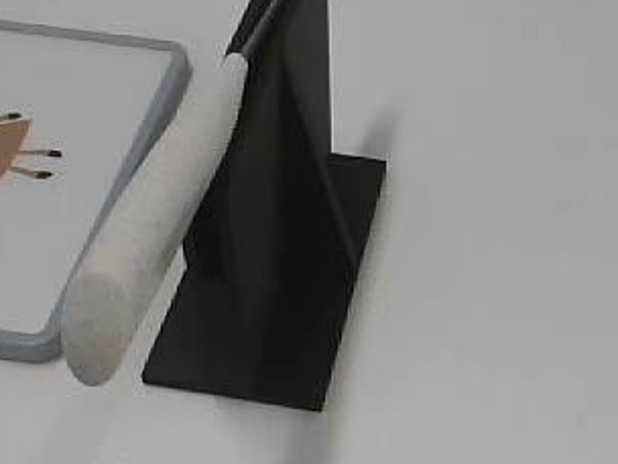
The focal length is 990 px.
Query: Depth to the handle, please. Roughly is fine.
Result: 263 millimetres.
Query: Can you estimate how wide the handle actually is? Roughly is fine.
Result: 20 millimetres.
